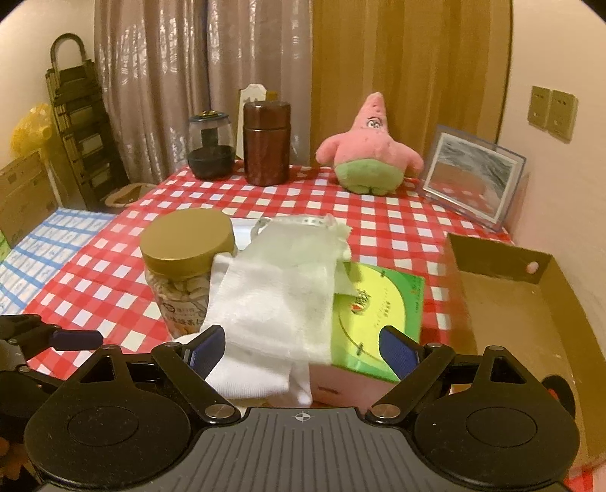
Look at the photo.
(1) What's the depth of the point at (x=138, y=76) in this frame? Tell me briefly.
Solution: 53.7 inches, roughly.
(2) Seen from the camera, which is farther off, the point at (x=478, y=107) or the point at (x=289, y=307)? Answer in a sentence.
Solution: The point at (x=478, y=107) is more distant.
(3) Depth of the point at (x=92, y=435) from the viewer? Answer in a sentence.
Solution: The depth is 1.6 inches.
